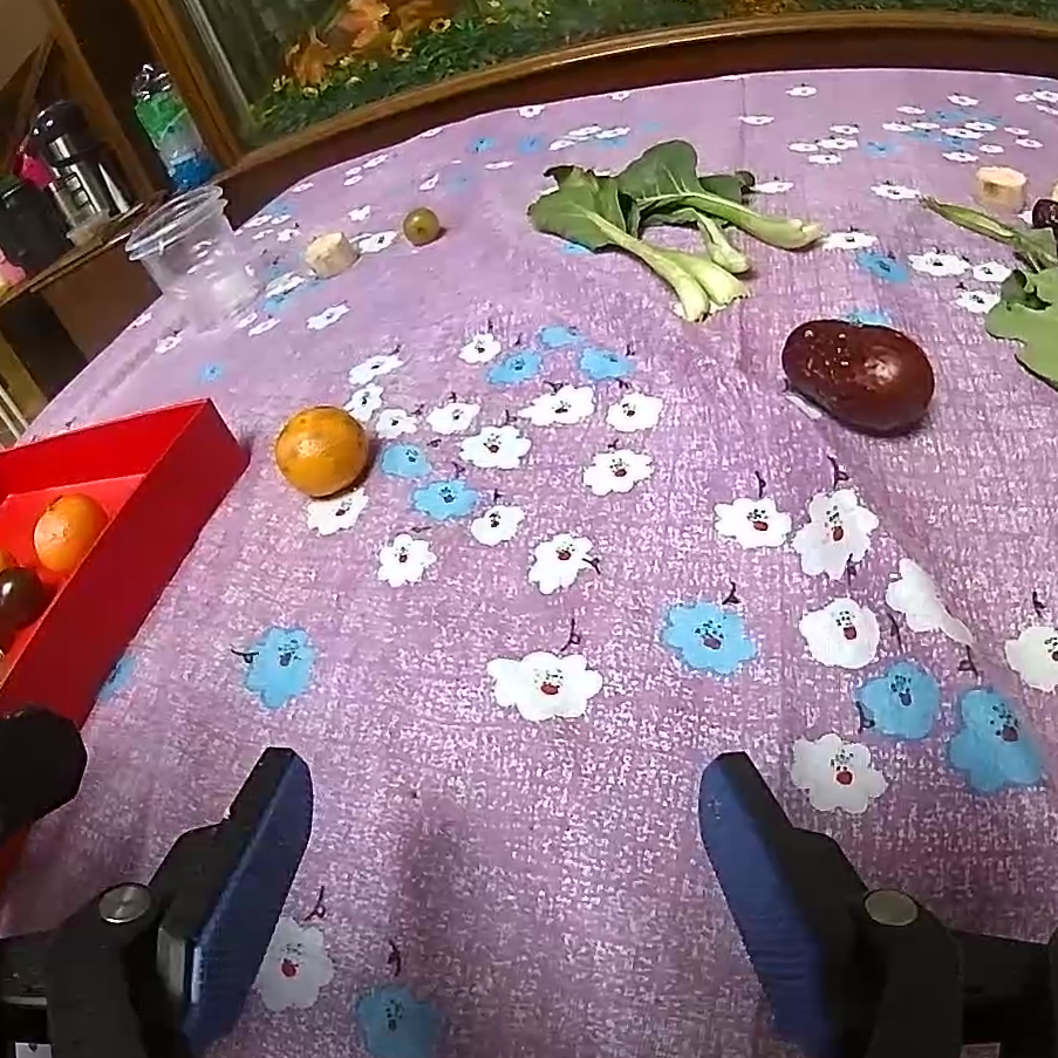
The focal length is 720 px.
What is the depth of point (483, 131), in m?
0.58
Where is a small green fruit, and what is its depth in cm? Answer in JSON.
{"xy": [421, 225], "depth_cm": 40.3}
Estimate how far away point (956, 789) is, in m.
0.12
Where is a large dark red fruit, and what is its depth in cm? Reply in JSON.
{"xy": [859, 374], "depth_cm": 17.9}
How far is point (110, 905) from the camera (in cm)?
7.0
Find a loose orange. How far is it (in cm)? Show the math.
Location: (322, 450)
Endpoints: (288, 417), (358, 487)
Apparent size = √((358 − 288)² + (487 − 417)²) = 99 px
Physical size ≈ 3.6 cm
Distance from the camera = focal length × physical size ÷ apparent size = 720 × 3.6 ÷ 99 = 26.2 cm
